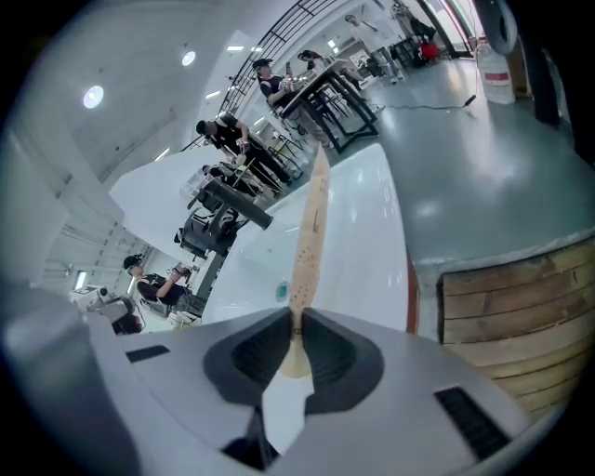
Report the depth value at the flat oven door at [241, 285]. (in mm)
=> Flat oven door not found.
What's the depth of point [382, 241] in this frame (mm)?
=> Around 115 mm.
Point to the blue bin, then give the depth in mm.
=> No blue bin in view.
